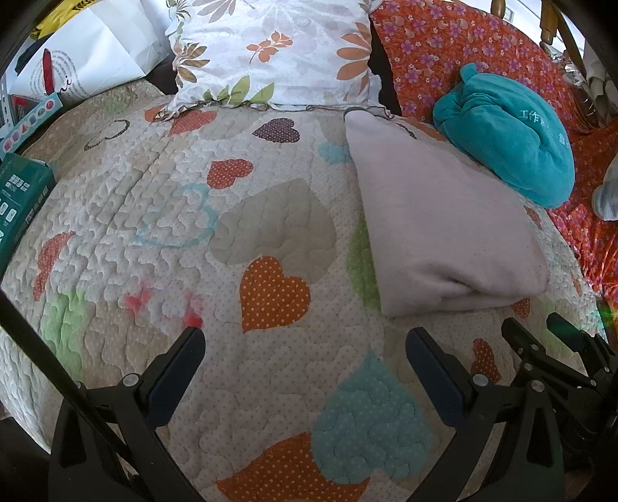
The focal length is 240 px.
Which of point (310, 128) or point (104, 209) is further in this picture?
point (310, 128)

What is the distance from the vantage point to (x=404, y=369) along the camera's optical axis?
14.2cm

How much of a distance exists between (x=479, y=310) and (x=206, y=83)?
1.748 ft

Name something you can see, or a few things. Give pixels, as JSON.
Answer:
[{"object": "floral pillow", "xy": [278, 54]}, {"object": "green box", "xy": [19, 205]}, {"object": "white paper bag", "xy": [89, 66]}]

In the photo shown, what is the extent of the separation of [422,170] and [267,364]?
22.2 cm

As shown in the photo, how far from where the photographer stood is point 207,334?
0.471 ft

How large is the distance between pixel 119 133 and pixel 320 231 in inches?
16.78

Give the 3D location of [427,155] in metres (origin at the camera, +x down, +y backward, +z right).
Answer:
(-0.117, -0.227, 0.138)

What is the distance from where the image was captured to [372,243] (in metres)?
0.177

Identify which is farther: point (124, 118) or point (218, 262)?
point (124, 118)

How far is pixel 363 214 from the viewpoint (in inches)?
8.87

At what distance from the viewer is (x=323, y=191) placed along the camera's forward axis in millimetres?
241

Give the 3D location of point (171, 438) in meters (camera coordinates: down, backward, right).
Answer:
(0.112, -0.098, -0.084)

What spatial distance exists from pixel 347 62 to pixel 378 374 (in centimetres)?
46.2

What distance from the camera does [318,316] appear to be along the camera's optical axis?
161mm

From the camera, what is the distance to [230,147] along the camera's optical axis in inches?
11.40

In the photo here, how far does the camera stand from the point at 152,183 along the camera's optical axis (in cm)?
23.8

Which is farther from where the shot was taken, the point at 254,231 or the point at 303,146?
the point at 303,146
